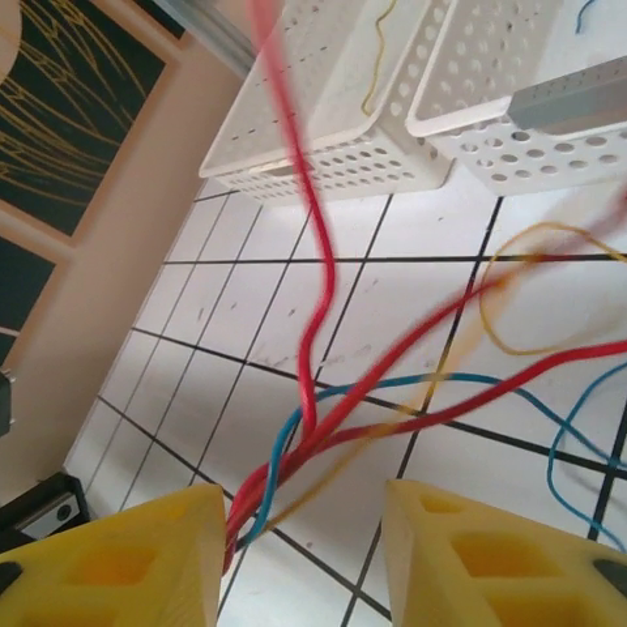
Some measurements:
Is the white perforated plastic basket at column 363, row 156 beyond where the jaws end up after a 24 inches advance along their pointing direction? No
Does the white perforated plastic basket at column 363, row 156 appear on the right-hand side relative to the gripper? Yes
